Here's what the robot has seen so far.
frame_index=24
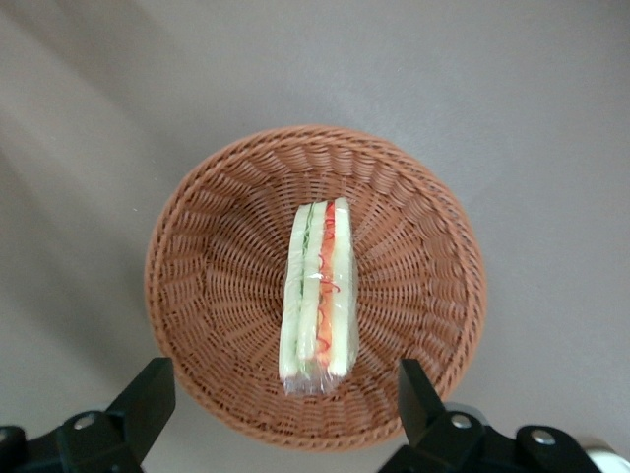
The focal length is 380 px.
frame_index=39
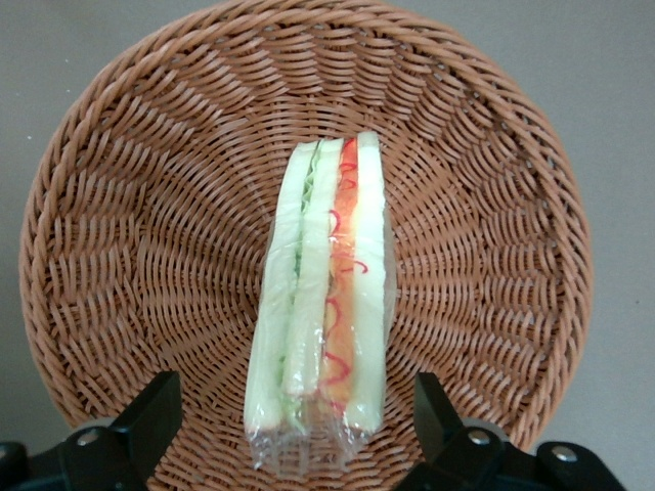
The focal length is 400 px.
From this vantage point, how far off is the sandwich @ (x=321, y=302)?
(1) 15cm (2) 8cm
(1)
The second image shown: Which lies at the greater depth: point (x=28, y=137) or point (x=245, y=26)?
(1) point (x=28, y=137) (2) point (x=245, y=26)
(1)
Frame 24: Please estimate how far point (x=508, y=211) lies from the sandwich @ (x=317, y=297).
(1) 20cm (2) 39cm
(1)
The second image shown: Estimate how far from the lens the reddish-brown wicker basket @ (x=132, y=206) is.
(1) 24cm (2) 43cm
(1)
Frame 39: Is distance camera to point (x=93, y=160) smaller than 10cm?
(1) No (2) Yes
(1)
